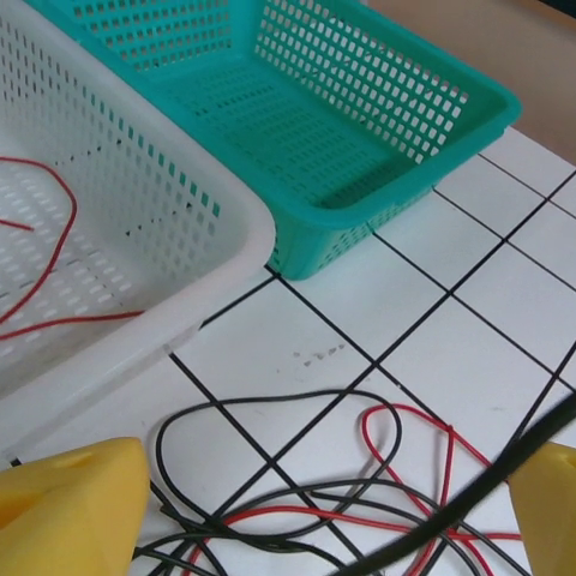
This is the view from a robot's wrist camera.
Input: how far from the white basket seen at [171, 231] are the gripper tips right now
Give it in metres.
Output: 0.241 m
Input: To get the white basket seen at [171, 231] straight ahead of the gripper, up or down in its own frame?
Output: down
